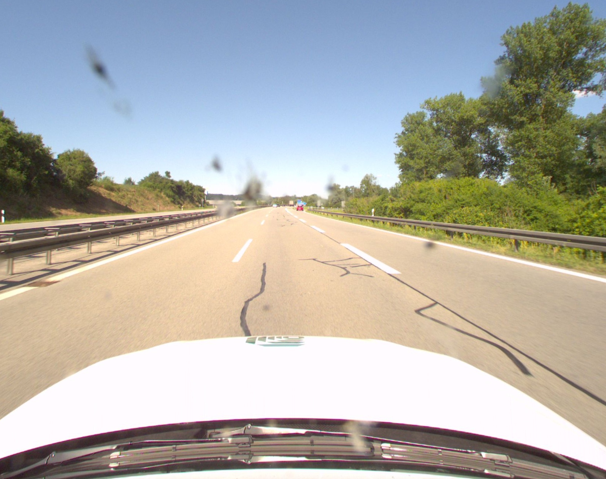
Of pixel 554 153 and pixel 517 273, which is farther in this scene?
pixel 554 153

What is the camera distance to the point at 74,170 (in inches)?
1677

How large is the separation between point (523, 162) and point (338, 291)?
69882 millimetres

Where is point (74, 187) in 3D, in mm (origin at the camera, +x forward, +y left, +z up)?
(42148, 28940, 6375)

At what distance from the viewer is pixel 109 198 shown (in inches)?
2169

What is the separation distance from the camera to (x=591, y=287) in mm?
7022

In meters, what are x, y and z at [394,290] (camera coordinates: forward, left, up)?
(6.43, -1.52, -0.83)

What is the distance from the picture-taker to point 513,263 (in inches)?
383

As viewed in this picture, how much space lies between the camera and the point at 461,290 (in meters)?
6.59

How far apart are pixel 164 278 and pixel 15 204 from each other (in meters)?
34.4

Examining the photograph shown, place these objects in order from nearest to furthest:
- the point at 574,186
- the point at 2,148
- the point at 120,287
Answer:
the point at 120,287 → the point at 2,148 → the point at 574,186

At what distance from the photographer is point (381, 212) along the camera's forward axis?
189 ft

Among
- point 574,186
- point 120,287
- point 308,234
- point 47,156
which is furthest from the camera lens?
point 574,186

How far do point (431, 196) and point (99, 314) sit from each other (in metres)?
38.8

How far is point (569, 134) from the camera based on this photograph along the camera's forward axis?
5908cm

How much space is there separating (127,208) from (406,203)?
42.1 metres

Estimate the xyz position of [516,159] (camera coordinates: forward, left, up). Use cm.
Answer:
(6434, -3629, 1378)

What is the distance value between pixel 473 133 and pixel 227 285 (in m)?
86.6

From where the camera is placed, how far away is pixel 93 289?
20.6ft

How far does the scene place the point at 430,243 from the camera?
1445cm

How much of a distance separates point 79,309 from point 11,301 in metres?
1.51

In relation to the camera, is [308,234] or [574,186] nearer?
[308,234]

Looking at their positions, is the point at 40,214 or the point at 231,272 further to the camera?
the point at 40,214
